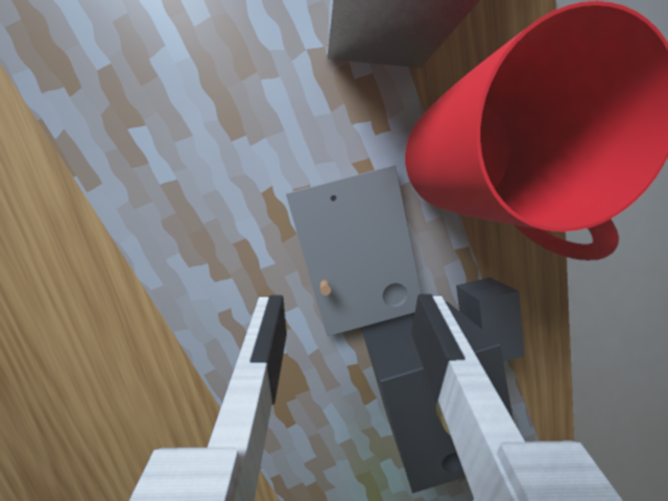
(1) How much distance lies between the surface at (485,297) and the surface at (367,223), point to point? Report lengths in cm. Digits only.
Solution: 9.8
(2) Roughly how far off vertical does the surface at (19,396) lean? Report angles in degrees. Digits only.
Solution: 90
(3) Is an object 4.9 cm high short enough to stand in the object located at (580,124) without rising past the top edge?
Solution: yep
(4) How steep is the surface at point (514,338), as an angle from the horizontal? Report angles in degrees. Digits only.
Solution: 0
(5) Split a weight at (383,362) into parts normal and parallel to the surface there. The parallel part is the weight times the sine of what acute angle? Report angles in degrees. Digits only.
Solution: 90
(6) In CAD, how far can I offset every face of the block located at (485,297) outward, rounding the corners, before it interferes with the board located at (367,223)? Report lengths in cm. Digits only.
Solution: 3.2
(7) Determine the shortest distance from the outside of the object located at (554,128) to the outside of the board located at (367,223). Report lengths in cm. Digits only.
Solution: 0.9
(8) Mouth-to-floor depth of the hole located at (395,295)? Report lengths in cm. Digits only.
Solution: 0.5
